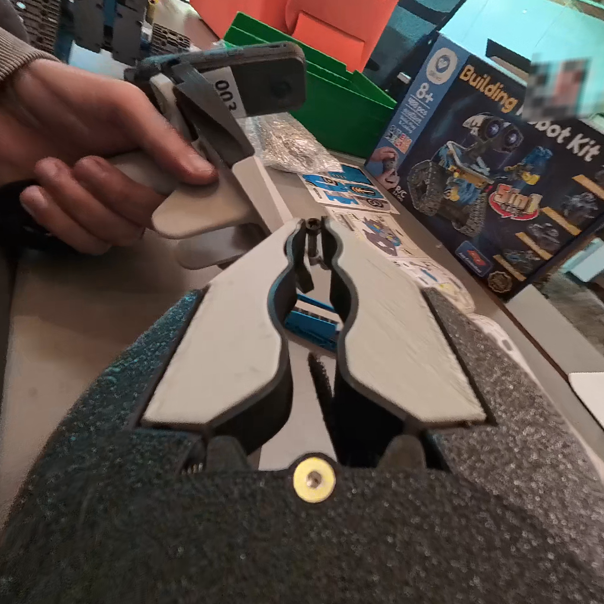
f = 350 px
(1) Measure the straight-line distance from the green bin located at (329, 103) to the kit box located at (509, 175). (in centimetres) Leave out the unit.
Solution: 27.5
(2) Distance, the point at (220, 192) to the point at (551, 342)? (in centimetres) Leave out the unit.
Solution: 48.9
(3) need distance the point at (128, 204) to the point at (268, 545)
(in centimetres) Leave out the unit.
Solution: 17.8
